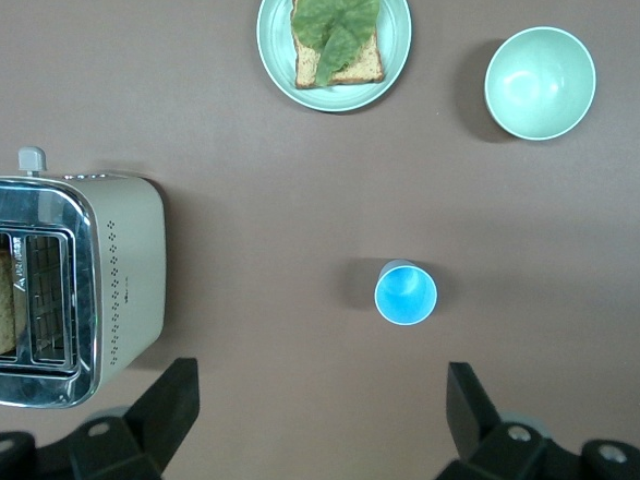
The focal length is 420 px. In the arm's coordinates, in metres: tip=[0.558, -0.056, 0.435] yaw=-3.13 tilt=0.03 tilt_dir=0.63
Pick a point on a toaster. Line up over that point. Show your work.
Toaster: pixel (80, 286)
Going straight down, the gripper lands at: (350, 236)
Error right in the picture ≈ -0.282 m
Error up in the picture ≈ -0.027 m
Picture right, in the arm's axes = (cos(yaw), sin(yaw)) = (cos(-3.13), sin(-3.13)) = (-1.000, -0.012)
Picture up, in the arm's axes = (-sin(yaw), cos(yaw)) = (0.012, -1.000)
Move = error right × picture right + error up × picture up = -0.282 × (-1.000, -0.012) + (-0.027) × (0.012, -1.000) = (0.282, 0.030) m
New position = tip + move = (0.558, -0.056) + (0.282, 0.030) = (0.840, -0.026) m
Distance to move = √(0.282² + 0.030²) = 0.284 m
Already lined up (within 0.02 m)? 0.284 ≥ 0.02, so no
